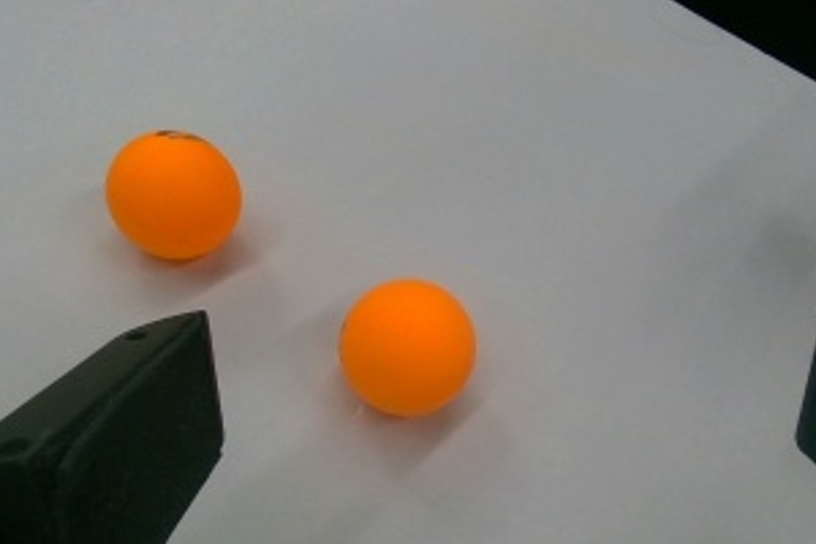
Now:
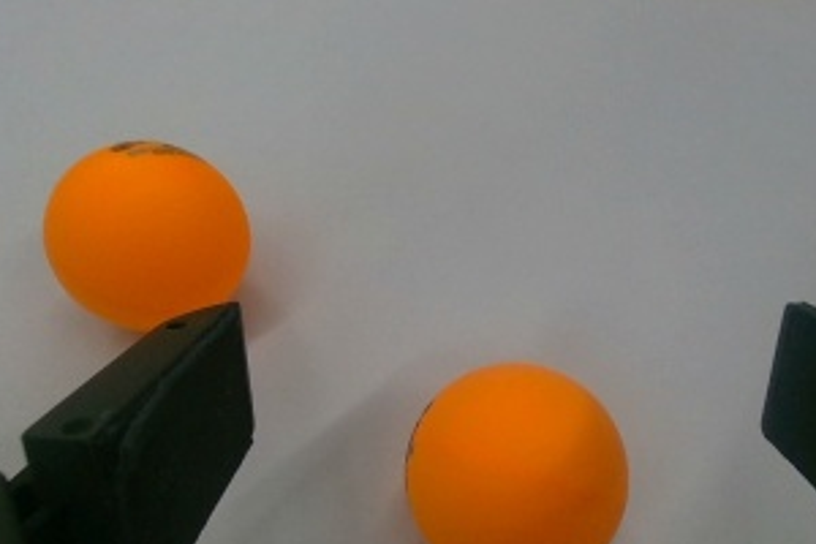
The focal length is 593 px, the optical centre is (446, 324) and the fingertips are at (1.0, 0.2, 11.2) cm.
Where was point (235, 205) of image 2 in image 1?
[232, 178]
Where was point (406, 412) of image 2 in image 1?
[343, 321]
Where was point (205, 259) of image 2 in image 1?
[209, 215]
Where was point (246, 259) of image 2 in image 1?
[237, 216]
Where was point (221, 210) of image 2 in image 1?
[223, 182]
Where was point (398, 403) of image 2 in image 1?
[337, 314]
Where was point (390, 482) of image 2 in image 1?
[330, 363]
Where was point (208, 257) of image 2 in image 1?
[211, 213]
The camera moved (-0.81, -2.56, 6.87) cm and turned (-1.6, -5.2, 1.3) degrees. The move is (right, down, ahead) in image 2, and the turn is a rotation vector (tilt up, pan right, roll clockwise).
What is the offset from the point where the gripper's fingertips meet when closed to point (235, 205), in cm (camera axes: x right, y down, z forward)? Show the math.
Same point in image 1: (232, 178)
Lens distortion: small
Corrected for the turn = (232, 178) rotated by (1.6, 5.2, -1.3) degrees = (286, 169)
Disparity in x = 286 - 235 = 51 px
Pixels from centre = 286 - 446 = -160 px
Depth = (focal length × move right - pixels from centre × move ahead) / disparity = (593 × (-0.81) - (-160) × 6.87) / 51 = (-480.33 - (-1099.2)) / 51 = 618.87 / 51 = 12.1 cm
Right of the camera = (x - centre x) × depth / focal length = (235 - 446) × 12.1 / 593 = -4.3 cm
Down from the camera = (y - centre y) × depth / focal length = (205 - 324) × 12.1 / 593 = -2.4 cm
From the fingertips = (right, down, depth) - fingertips = (-4.3, -2.4, 12.1) - (1.0, 0.2, 11.2) = (-5.3, -2.6, 0.9) cm
Between the fingers? no
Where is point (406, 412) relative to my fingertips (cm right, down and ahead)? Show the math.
Same point in image 1: (343, 321)
Lens distortion: small
Corrected for the turn = (343, 321) rotated by (1.6, 5.2, -1.3) degrees = (397, 306)
Disparity in y = 306 - 412 = -106 px
Pixels from centre = 306 - 324 = -18 px
Depth = (focal length × move down - pixels from centre × move ahead) / disparity = (593 × (-2.56) - (-18) × 6.87) / (-106) = (-1518.08 - (-123.66)) / (-106) = -1394.42 / (-106) = 13.2 cm
Right of the camera = (x - centre x) × depth / focal length = (406 - 446) × 13.2 / 593 = -0.9 cm
Down from the camera = (y - centre y) × depth / focal length = (412 - 324) × 13.2 / 593 = 2.0 cm
From the fingertips = (right, down, depth) - fingertips = (-0.9, 2.0, 13.2) - (1.0, 0.2, 11.2) = (-1.9, 1.8, 2.0) cm
Between the fingers? no
